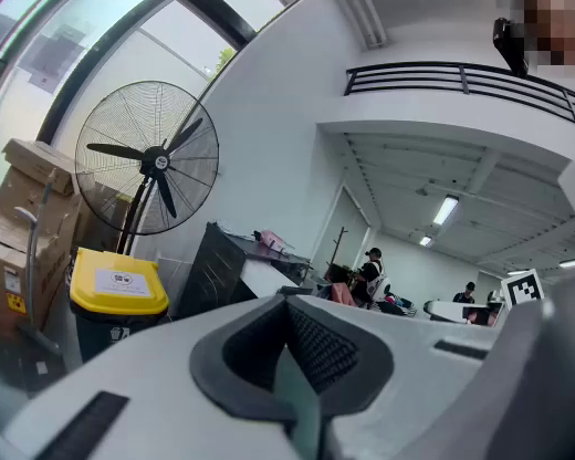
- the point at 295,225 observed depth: 7.2 feet
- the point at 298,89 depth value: 4.8 feet
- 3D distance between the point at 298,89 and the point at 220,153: 3.8 feet
